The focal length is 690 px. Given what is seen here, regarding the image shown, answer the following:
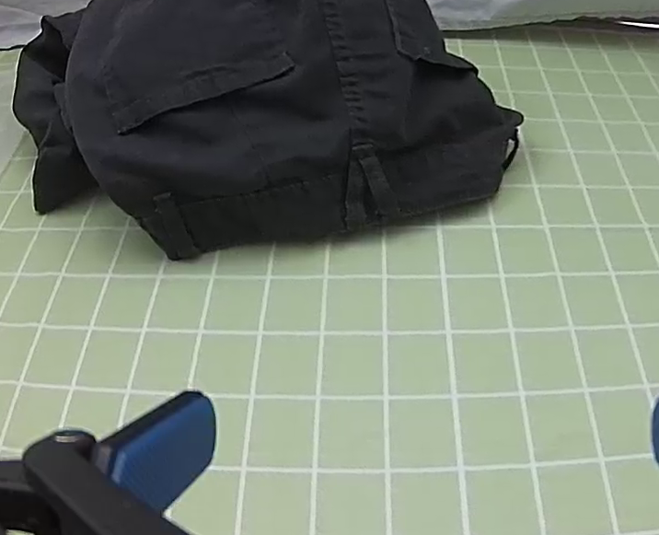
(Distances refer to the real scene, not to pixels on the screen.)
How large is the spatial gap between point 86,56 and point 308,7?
6.91 inches

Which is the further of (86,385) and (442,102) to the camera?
(442,102)

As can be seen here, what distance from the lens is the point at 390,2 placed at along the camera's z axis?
18.34 inches

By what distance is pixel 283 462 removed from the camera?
0.351 meters

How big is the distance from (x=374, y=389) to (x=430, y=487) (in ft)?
0.221

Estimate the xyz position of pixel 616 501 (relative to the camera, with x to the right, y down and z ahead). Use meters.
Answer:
(0.143, 0.123, 0.316)

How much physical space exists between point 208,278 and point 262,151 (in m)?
0.090

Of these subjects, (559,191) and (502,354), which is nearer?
(502,354)

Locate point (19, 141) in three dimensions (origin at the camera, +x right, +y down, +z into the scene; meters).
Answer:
(-0.291, -0.111, 0.584)

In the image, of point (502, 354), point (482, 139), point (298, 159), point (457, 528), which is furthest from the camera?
point (482, 139)

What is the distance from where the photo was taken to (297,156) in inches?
17.10

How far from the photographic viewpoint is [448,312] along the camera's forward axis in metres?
0.415

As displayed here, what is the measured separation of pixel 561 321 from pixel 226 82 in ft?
0.872

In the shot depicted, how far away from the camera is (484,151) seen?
47.5 cm

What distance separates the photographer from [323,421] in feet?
1.205

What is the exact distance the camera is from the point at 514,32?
0.674m

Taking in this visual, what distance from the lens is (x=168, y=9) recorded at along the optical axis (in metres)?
0.463

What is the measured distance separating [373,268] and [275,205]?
0.247 ft

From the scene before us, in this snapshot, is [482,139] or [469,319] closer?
[469,319]

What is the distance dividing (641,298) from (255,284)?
0.822 feet

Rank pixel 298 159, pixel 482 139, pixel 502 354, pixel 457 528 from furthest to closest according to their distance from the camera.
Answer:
pixel 482 139 → pixel 298 159 → pixel 502 354 → pixel 457 528

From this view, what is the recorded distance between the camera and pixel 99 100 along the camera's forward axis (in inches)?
17.82

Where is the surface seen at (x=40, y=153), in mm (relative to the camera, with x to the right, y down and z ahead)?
(-229, -85, 500)
